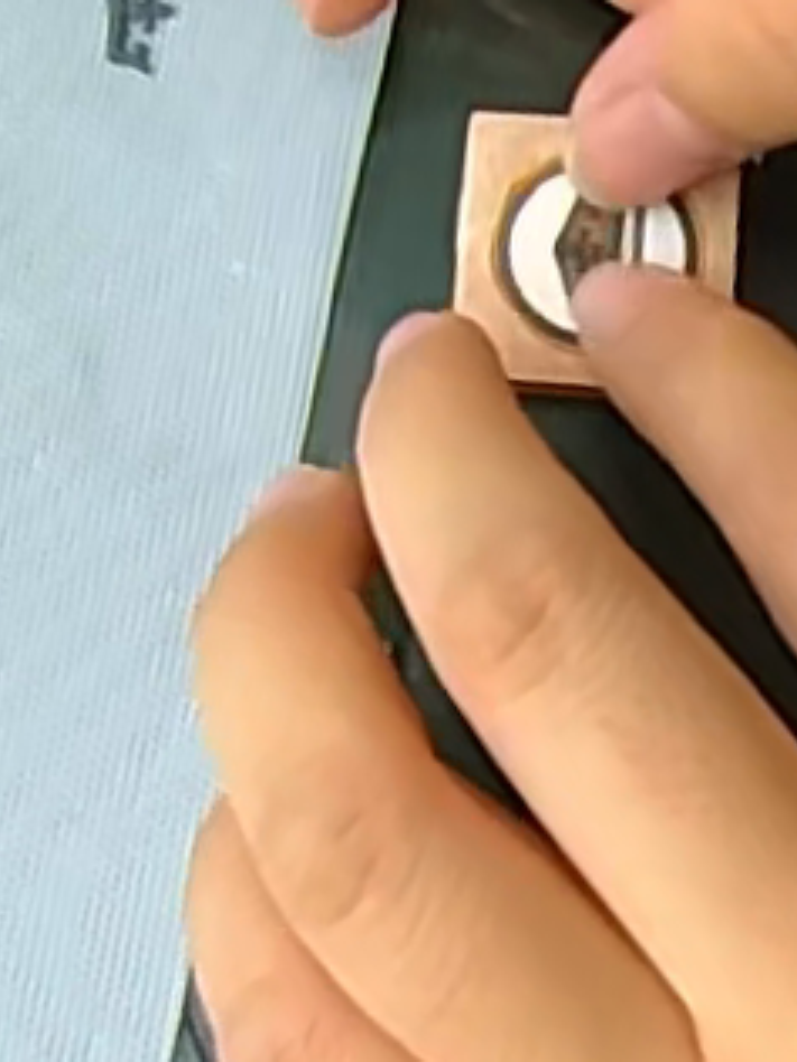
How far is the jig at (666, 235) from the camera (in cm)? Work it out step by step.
Endpoints: (453, 250), (737, 250)
Real size ≈ 3.0 cm
Size in pixels = 737 − 453 = 284 px
Focal length ≈ 1890 px
Depth = focal length × real size / size in pixels = 1890 × 3.0 / 284 = 20.0 cm
